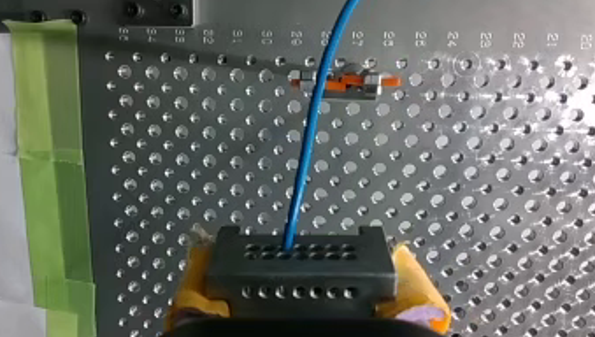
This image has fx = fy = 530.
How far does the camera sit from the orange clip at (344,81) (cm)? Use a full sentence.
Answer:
Relative to the camera, the orange clip at (344,81) sits at a depth of 20.0 cm.
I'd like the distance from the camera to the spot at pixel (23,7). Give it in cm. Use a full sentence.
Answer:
From the lens, the spot at pixel (23,7) is about 37.4 cm away.
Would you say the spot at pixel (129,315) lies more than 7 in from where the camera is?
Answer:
Yes.
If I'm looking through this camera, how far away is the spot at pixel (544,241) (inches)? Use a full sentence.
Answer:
The spot at pixel (544,241) appears at a camera distance of 14.0 in.
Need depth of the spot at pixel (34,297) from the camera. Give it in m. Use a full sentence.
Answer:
The range from the camera to the spot at pixel (34,297) is 0.413 m.
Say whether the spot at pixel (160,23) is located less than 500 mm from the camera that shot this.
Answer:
Yes.
